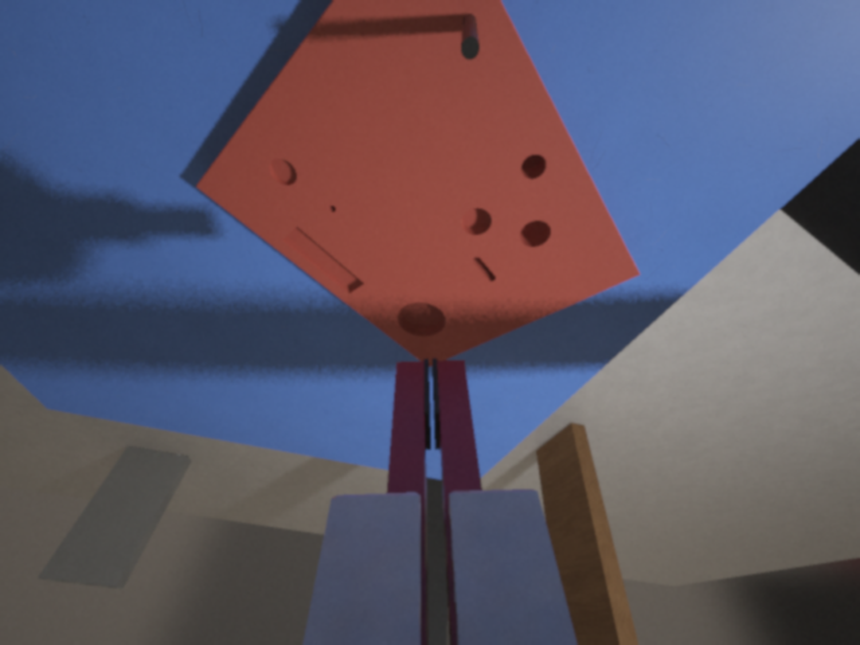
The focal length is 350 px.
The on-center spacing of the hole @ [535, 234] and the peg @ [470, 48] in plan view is 4.0 inches.
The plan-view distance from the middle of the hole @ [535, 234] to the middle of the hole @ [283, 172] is 5.5 inches.
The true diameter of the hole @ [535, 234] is 0.7 inches.
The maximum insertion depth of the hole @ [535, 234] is 0.5 inches.
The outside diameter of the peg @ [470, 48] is 0.2 inches.
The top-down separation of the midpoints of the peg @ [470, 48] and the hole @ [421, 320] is 6.6 inches.
